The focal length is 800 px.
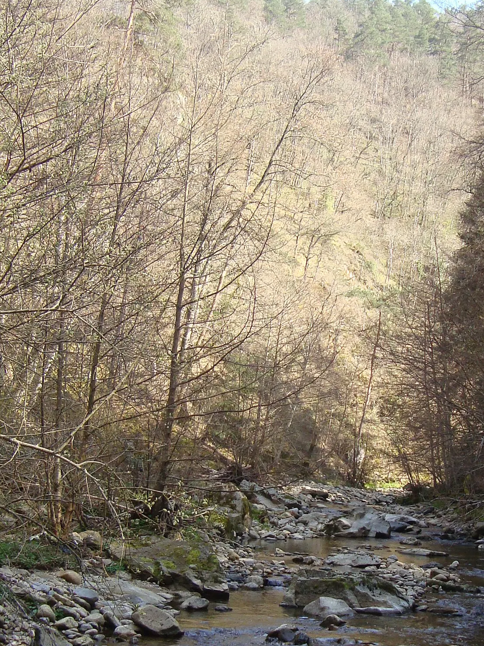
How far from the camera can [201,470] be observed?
1142 centimetres

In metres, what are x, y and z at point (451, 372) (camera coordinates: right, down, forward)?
(5.10, 1.21, 19.16)

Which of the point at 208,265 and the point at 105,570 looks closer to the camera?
the point at 105,570

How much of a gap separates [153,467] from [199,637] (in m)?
3.72

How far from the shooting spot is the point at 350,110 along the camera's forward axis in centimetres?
5593

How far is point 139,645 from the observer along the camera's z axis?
261 inches

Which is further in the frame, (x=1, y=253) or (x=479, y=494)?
(x=479, y=494)

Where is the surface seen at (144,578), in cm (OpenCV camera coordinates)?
(-110, 289, 895)

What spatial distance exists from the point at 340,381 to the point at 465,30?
45.8ft

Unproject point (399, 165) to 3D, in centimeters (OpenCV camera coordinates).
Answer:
(1059, -1048, 5417)

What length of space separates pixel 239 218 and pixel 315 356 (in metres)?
7.62

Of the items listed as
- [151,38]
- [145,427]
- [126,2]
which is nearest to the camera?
[145,427]

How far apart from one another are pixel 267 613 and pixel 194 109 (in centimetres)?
661

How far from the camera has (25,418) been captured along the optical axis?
302 inches

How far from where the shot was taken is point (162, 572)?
29.7 feet

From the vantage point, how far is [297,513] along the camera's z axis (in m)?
17.2

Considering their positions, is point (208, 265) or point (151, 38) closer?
point (208, 265)

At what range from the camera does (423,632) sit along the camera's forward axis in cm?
751

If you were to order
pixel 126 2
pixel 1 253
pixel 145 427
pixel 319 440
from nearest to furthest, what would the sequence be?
pixel 1 253
pixel 145 427
pixel 126 2
pixel 319 440

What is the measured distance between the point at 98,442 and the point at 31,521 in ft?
14.5

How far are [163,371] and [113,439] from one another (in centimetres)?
104

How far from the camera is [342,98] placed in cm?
5342

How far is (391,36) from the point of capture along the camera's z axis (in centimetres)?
6625
